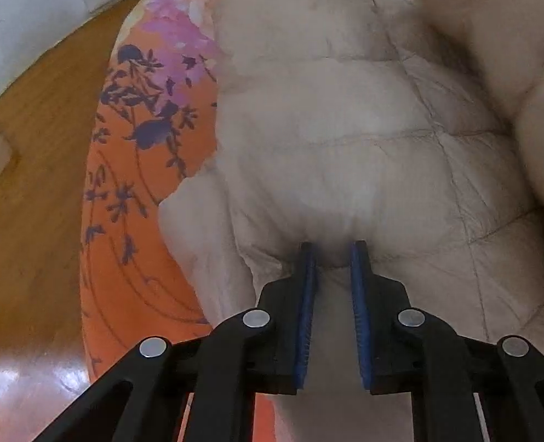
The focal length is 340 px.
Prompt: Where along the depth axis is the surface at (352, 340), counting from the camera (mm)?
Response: 108 mm

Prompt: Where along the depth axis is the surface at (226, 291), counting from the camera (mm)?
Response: 125 mm

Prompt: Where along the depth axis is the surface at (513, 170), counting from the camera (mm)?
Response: 125 mm

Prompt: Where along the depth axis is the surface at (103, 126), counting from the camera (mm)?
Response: 199 mm

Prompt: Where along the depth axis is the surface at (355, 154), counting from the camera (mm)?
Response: 124 mm

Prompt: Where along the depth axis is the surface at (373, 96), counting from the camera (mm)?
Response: 132 mm

